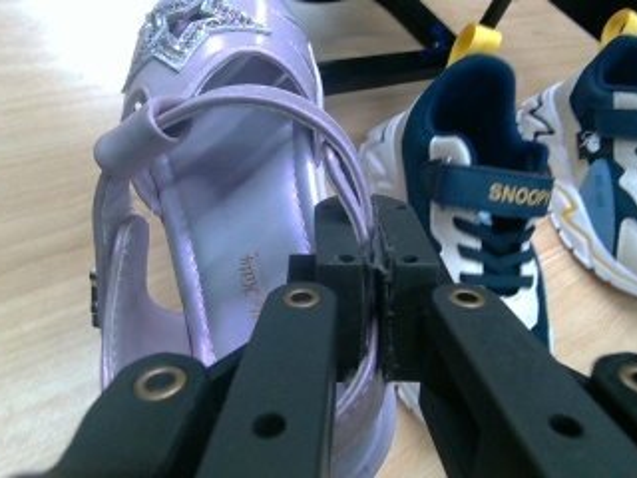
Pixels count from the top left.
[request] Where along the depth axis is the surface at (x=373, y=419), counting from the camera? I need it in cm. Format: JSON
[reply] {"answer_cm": 9.5}
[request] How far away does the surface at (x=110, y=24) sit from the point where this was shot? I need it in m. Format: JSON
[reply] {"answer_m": 0.329}
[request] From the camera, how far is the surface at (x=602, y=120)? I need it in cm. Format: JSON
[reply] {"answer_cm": 30.7}
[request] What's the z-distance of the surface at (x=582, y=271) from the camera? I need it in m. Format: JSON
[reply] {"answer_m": 0.316}
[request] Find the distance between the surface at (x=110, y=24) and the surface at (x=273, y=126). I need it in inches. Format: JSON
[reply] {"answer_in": 11.2}
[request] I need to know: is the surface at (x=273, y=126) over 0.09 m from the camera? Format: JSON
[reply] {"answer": true}
